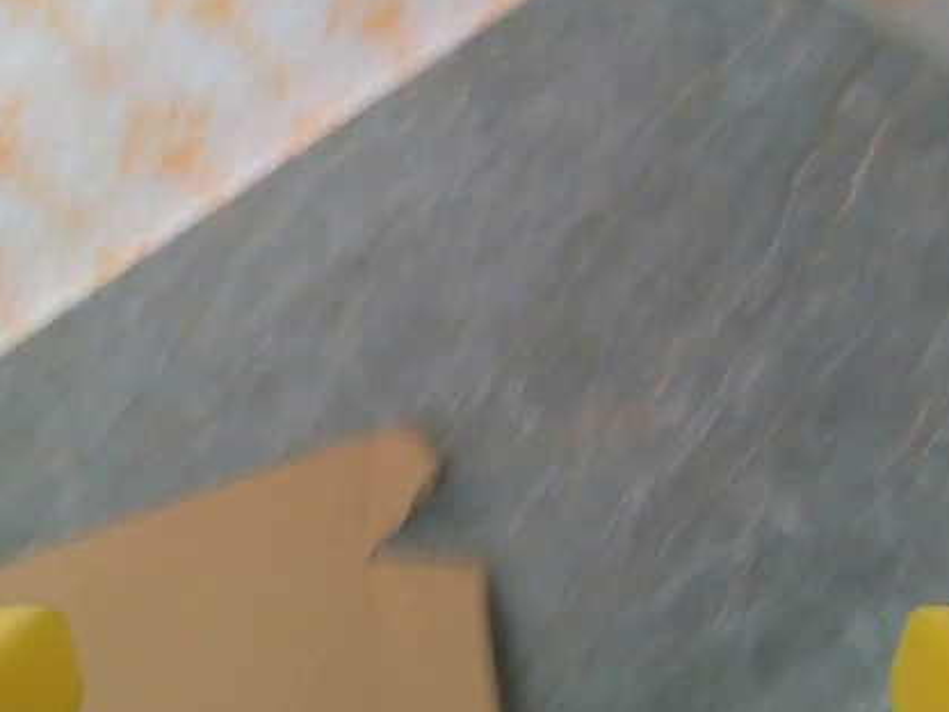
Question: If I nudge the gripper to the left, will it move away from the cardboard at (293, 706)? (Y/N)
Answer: N.

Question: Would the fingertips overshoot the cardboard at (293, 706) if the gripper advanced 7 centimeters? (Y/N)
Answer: N.

